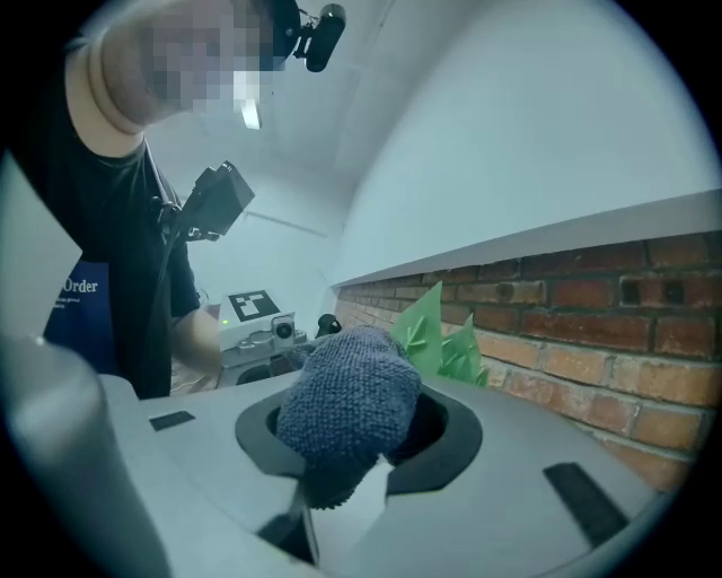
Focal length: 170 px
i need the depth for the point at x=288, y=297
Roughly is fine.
Looks like 8ft.
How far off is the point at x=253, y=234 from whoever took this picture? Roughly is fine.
It's roughly 7ft from the lens.
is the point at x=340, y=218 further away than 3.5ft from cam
Yes
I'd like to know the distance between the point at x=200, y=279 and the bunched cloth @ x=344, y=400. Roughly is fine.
Looks like 10ft.
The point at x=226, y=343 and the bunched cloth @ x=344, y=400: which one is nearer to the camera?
the bunched cloth @ x=344, y=400
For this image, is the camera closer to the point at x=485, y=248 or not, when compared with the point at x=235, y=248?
Yes
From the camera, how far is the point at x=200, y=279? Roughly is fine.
It's 7ft away.
